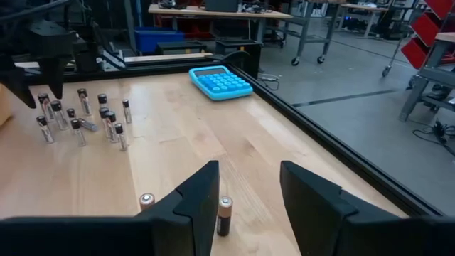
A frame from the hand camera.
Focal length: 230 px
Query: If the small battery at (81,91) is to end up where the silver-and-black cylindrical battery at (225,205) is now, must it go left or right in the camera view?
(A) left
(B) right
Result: B
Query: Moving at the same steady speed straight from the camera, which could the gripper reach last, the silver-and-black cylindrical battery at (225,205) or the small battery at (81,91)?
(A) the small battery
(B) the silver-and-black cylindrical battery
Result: A
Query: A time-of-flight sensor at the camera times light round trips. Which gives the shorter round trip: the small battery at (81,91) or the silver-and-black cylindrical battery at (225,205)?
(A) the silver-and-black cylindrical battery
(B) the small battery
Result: A
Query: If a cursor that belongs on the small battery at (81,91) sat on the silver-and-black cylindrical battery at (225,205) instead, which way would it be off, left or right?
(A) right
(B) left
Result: A
